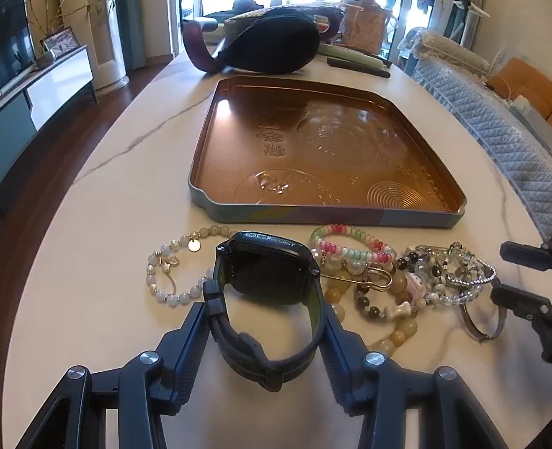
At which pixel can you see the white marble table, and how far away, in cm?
(93, 208), 17.3 cm

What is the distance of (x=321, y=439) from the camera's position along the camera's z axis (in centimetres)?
9.6

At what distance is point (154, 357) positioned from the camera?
0.219ft

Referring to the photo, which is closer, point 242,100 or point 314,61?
point 242,100

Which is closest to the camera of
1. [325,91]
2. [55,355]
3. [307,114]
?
[55,355]

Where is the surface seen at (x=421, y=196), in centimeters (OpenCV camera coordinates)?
(14.0, -2.8, 21.8)

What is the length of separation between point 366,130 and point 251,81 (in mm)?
171

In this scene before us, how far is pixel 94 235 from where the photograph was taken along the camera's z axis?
0.518 ft

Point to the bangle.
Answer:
(482, 330)

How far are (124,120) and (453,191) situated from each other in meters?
0.39

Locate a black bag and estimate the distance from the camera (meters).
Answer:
[273, 45], 0.314 meters

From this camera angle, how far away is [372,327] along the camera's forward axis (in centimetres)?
13.7

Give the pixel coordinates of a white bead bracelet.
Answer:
[171,264]

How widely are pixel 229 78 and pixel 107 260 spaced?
283 mm

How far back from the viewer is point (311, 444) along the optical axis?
9.4cm

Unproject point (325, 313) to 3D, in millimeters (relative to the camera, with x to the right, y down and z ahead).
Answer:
(21, 36, 100)

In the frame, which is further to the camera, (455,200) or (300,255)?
(455,200)

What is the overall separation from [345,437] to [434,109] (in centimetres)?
54.3

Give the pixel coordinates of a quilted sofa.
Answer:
(512, 137)

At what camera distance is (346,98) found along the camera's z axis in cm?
33.9

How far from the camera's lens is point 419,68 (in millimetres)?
1169

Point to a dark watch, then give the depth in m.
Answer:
(269, 271), 0.122 m

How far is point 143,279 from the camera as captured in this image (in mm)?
142
